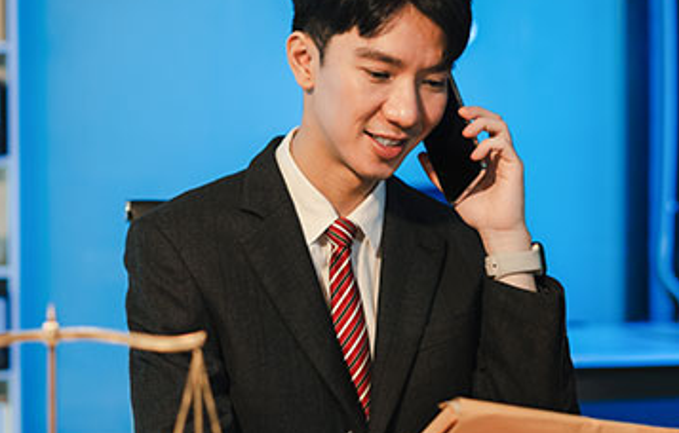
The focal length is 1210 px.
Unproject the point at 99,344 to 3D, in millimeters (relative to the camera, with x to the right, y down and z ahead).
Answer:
(-841, 451, 4262)

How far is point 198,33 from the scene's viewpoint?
430 centimetres

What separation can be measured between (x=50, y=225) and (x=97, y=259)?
200 millimetres

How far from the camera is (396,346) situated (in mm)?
1665

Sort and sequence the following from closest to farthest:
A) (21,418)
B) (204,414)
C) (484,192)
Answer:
(204,414), (484,192), (21,418)

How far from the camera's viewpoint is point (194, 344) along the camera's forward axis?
0.92 metres

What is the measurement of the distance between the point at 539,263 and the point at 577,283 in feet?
9.13

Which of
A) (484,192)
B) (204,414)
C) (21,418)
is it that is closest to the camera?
(204,414)

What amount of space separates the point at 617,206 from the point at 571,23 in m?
0.69

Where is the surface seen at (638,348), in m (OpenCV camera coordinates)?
(0.88, 0.39, 3.55)

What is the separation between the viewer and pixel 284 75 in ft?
14.3

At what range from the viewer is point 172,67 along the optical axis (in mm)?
4280

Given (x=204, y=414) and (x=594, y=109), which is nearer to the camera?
(x=204, y=414)

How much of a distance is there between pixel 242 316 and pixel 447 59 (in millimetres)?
444

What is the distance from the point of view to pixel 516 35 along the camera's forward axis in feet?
14.6

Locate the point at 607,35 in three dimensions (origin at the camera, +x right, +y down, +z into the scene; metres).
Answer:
(0.99, -0.67, 4.48)

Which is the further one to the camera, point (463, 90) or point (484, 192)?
point (463, 90)

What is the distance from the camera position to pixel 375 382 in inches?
64.6

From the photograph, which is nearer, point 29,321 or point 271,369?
point 271,369

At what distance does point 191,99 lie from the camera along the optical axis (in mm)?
4292

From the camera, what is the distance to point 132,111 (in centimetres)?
425

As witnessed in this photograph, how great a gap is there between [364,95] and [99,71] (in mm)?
2774

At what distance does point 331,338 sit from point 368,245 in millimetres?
192
